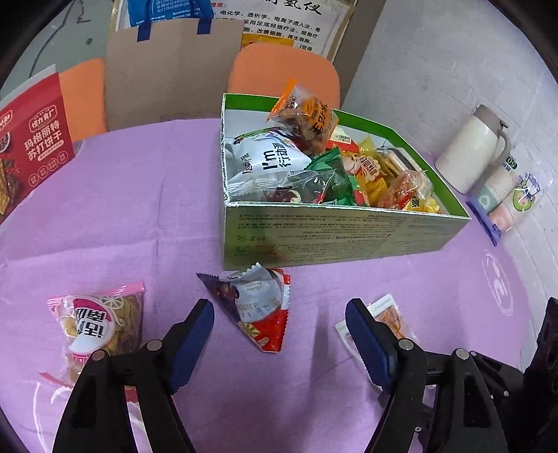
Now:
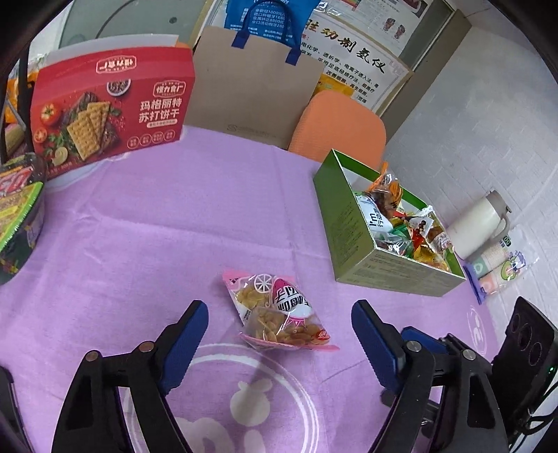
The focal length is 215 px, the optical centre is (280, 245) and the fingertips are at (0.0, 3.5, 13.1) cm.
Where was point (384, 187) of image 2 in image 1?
[294, 111]
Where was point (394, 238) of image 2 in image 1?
[301, 176]
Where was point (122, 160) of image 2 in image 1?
[28, 199]
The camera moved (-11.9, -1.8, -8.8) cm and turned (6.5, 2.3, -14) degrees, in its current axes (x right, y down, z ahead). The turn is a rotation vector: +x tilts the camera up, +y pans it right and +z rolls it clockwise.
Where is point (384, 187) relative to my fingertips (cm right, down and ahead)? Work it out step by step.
In image 1: (294, 111)
Lens distortion: too large to triangulate
Estimated depth ~ 27.7 cm
Right of the camera ~ 15.1 cm
Down from the camera ~ -8.3 cm
Offset = (right, down, depth) - fingertips = (15.1, -8.3, 27.7) - (0.0, 3.5, 13.1) = (15.1, -11.8, 14.6) cm
Between the fingers? no
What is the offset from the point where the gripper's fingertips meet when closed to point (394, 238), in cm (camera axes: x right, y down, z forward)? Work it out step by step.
In image 1: (301, 176)
Lens distortion: too large to triangulate
Estimated depth ~ 23.1 cm
Right of the camera ~ 13.7 cm
Down from the camera ~ -0.7 cm
Offset = (right, down, depth) - fingertips = (13.7, -0.7, 23.1) - (0.0, 3.5, 13.1) = (13.7, -4.2, 10.0) cm
Between the fingers? no
